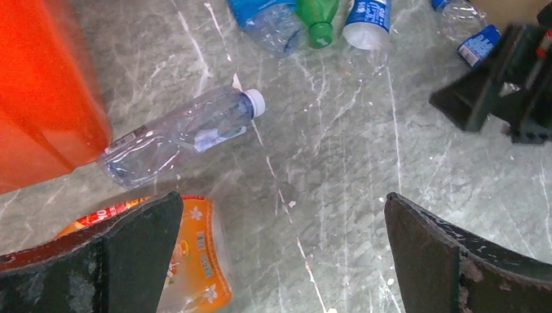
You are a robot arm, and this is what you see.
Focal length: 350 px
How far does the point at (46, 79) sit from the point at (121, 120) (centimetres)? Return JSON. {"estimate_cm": 17.3}
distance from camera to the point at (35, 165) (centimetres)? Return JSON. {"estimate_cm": 32.3}
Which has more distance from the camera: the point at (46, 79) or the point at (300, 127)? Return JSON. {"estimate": "point at (300, 127)"}
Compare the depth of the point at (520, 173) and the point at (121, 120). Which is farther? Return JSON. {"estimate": "point at (520, 173)"}
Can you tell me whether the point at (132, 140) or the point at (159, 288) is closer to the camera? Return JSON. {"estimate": "point at (159, 288)"}
